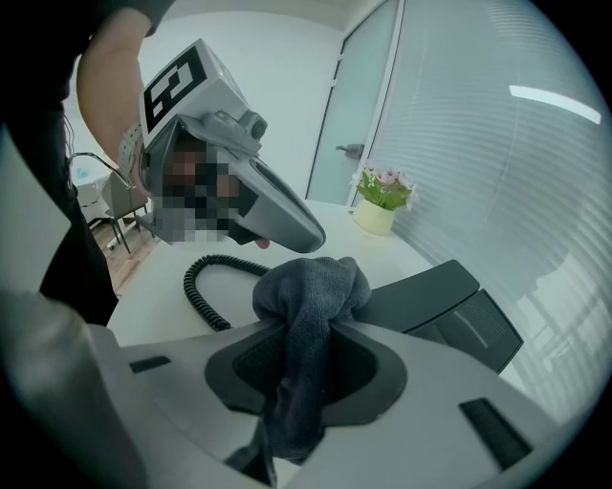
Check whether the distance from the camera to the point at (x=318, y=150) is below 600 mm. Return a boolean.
false
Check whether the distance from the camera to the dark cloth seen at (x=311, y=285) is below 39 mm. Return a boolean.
false
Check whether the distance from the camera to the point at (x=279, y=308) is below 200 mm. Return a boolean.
true
